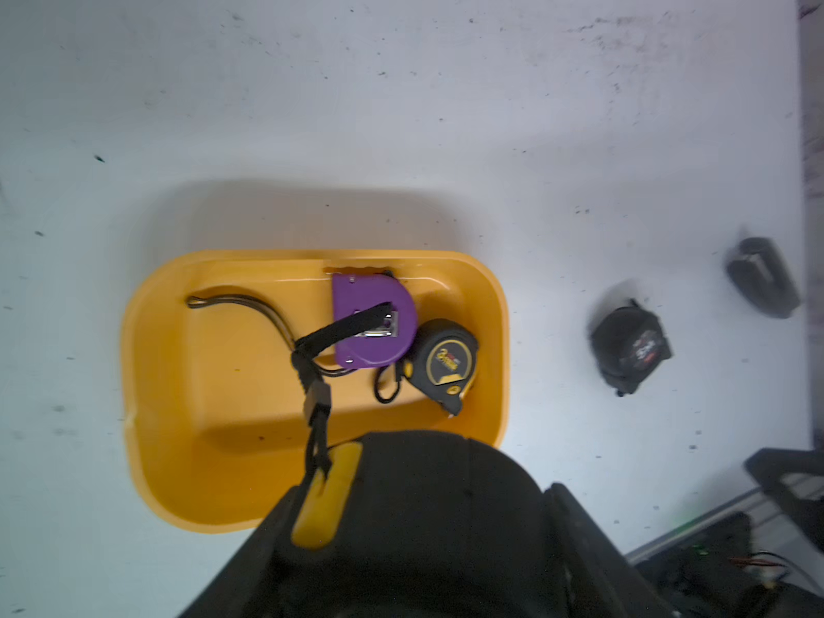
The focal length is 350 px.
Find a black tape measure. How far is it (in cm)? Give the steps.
Position in the image: (632, 348)
Endpoints: (600, 372), (657, 317)
Span in the image = sqrt((657 - 600)^2 + (372 - 317)^2) = 79 px
Physical span: about 7.5 cm
Depth = focal length * physical span / span in the image = 350 * 7.5 / 79 = 33.2 cm
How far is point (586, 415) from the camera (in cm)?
37.6
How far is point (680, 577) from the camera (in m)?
0.425
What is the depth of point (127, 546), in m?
0.257
